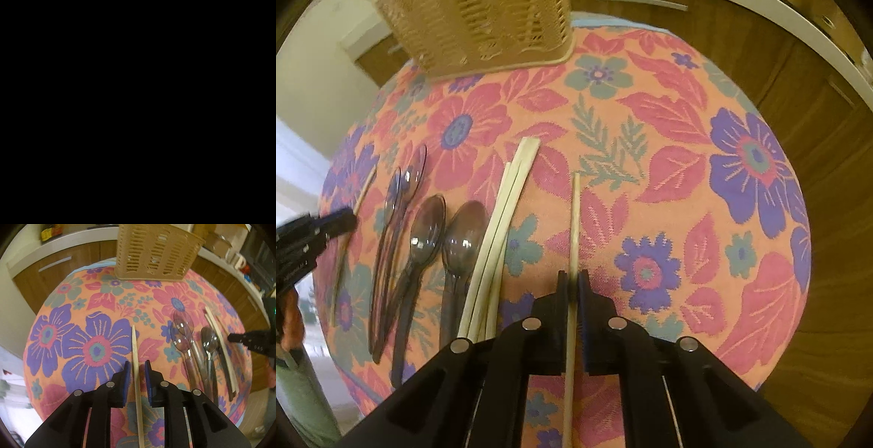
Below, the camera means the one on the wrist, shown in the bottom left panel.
By my estimate, the pale wooden chopstick located at x=136, y=362 is 132 mm from the camera.
The z-distance from the camera to the beige slotted plastic basket located at x=155, y=253 is 158 mm.
Straight-line distance, the beige slotted plastic basket located at x=155, y=253 to the pale wooden chopstick located at x=136, y=362: 202 mm.
Relative to the camera, the spot at x=204, y=357 is deeper than the spot at x=145, y=420 by 52 mm.
